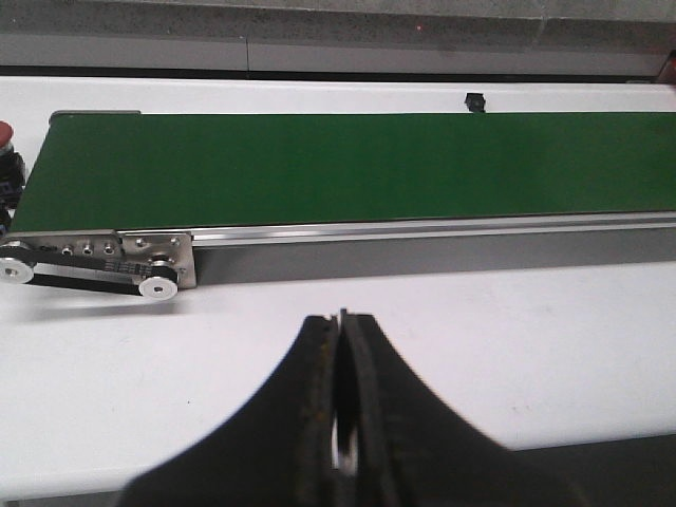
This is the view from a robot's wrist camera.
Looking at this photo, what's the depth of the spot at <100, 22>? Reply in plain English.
About 59.8 cm from the camera.

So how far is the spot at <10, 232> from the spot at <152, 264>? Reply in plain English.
Somewhere around 9.8 cm.

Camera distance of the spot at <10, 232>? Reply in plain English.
The camera is 37.1 cm from the spot at <10, 232>.

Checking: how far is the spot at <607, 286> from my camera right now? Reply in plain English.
About 48.0 cm.

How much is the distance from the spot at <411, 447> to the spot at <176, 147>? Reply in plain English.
~43.0 cm

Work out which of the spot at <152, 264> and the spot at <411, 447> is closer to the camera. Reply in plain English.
The spot at <411, 447> is in front.

